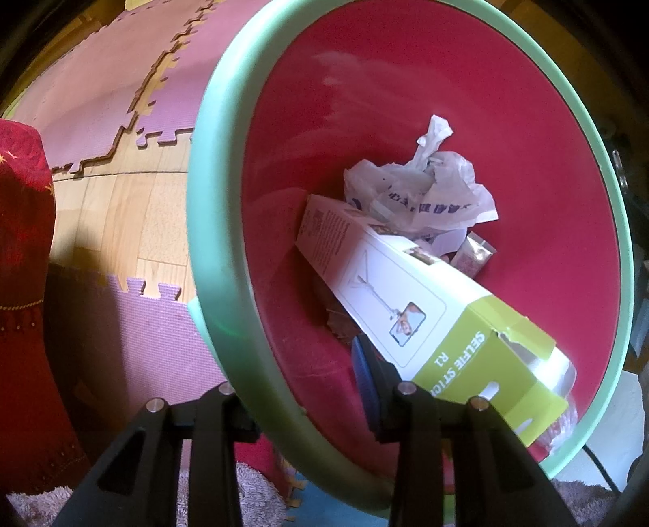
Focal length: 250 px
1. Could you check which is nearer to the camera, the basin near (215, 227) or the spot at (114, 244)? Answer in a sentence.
Of the basin near (215, 227) and the spot at (114, 244), the camera is closer to the basin near (215, 227).
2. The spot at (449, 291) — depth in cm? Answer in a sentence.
Relative to the camera, the spot at (449, 291) sits at a depth of 9.5cm.
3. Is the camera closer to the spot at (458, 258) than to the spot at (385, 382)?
No.
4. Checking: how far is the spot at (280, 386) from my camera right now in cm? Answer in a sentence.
From the look of it, the spot at (280, 386) is 5.1cm from the camera.
